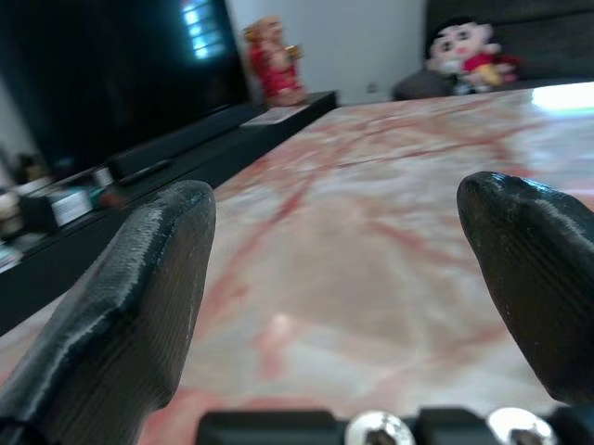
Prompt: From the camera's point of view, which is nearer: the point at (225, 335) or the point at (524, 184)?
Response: point at (524, 184)

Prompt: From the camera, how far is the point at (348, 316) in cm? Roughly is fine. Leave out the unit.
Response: 24

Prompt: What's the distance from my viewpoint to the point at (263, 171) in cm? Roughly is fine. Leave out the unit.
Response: 53

